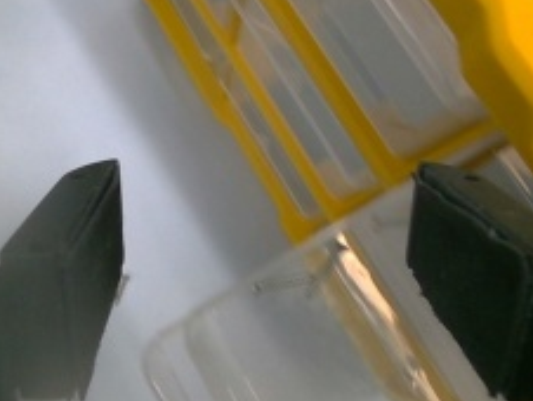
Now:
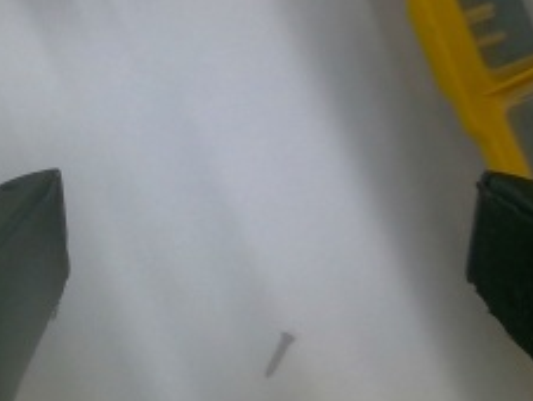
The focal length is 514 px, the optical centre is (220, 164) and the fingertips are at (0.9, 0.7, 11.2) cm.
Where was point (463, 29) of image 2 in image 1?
[204, 62]
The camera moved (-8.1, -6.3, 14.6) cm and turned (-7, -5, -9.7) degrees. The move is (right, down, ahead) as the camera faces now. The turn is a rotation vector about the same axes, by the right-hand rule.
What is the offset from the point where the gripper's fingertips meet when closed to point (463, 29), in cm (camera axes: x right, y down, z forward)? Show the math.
Match in image 1: (204, 62)
Lens distortion: small
With the camera's turn undone = (204, 62) rotated by (7, 5, 9.7) degrees = (272, -3)
Disparity in x = 272 - 463 = -191 px
Pixels from centre = 272 - 220 = 52 px
Depth = (focal length · move right - pixels from centre · move ahead) / disparity = (514 · (-8.1) - 52 · 14.6) / (-191) = (-4163.4 - 759.2) / (-191) = -4922.6 / (-191) = 25.8 cm
Right of the camera = (x - centre x) · depth / focal length = (463 - 220) · 25.8 / 514 = 12.2 cm
Down from the camera = (y - centre y) · depth / focal length = (29 - 164) · 25.8 / 514 = -6.8 cm
Offset = (right, down, depth) - fingertips = (12.2, -6.8, 25.8) - (0.9, 0.7, 11.2) = (11.3, -7.5, 14.6) cm
Between the fingers? no
